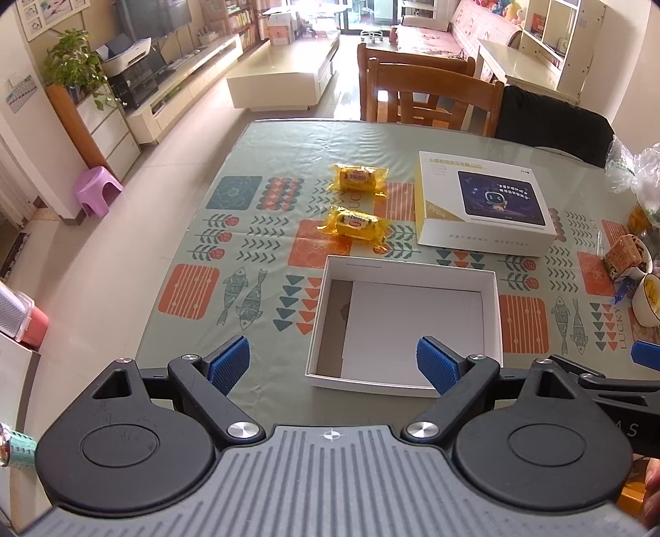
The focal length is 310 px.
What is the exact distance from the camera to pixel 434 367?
118mm

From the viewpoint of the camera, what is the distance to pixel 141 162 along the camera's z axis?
205.6cm

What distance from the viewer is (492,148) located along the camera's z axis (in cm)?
67.8

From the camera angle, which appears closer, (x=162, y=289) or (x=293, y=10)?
(x=162, y=289)

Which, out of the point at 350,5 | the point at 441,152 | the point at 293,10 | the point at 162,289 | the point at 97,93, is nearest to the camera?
the point at 162,289

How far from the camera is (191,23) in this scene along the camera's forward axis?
238.9cm

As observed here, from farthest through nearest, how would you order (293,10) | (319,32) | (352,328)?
(319,32) → (293,10) → (352,328)

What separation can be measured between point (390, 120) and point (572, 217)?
31.51 inches

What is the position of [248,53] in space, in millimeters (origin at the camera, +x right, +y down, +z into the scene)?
(-1089, -2723, 3139)

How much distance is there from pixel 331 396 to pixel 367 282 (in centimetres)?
18.5

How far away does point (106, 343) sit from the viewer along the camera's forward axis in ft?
4.120

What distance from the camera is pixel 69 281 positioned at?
148.1 cm

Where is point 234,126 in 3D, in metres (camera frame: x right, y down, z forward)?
(-0.779, -1.092, 2.142)

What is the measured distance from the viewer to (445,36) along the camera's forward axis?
233.3 centimetres

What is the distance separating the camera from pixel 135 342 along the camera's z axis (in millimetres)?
1261

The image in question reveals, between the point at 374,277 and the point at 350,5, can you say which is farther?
the point at 350,5

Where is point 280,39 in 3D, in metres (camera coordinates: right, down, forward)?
(-0.487, -2.057, 2.203)

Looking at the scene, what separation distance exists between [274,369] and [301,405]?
0.067m

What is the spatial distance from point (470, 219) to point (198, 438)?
0.488 m

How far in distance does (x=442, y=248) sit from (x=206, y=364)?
1.605 feet

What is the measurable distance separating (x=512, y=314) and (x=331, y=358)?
1.003ft

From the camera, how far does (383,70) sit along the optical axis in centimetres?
76.3

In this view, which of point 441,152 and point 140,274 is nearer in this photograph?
point 441,152
